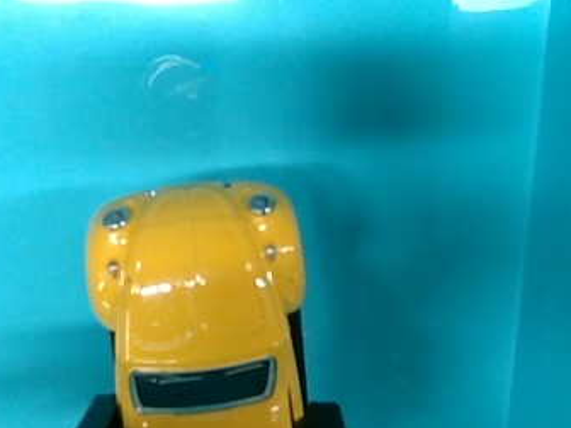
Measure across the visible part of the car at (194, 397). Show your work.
True size ≈ 3.8 cm
Edge pixels: (120, 408), (304, 383)
Size in pixels = √((304 − 120)² + (408 − 383)²) = 186 px
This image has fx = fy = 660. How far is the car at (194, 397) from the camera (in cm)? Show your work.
Distance from the camera = focal length × true size / size in pixels = 660 × 3.8 / 186 = 13.5 cm
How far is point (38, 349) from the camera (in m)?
0.20
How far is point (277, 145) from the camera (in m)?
0.19
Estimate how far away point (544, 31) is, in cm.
18.6
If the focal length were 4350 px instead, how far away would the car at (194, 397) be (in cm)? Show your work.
Distance from the camera = focal length × true size / size in pixels = 4350 × 3.8 / 186 = 88.9 cm
